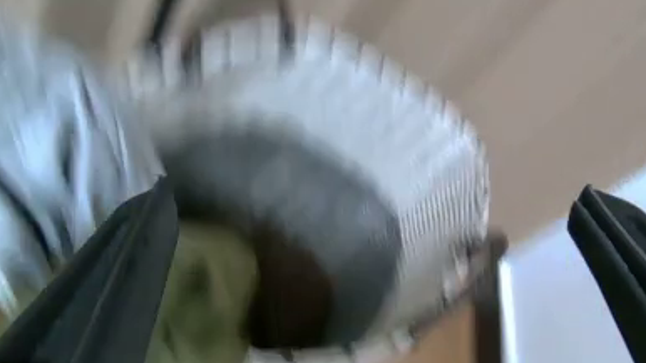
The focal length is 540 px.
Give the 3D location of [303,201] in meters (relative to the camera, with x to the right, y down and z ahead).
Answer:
(-0.028, 0.031, 0.809)

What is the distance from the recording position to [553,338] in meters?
0.903

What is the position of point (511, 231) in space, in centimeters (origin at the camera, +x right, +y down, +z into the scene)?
(36.7, 9.9, 104.6)

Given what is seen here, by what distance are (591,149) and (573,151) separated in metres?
0.031

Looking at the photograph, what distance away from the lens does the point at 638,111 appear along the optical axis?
0.892 metres

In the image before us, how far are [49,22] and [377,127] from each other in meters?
0.560

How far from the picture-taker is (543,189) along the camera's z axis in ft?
3.456

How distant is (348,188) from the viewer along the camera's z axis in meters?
0.784

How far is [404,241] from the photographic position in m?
0.728

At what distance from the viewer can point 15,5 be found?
0.874m

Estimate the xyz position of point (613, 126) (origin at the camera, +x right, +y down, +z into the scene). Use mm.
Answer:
(499, -94, 929)

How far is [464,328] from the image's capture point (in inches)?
40.75

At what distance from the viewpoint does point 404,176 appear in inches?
28.89

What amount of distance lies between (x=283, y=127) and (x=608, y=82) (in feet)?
1.760

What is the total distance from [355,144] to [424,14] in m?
0.242

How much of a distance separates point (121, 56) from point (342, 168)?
445 mm

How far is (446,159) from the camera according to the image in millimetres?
691
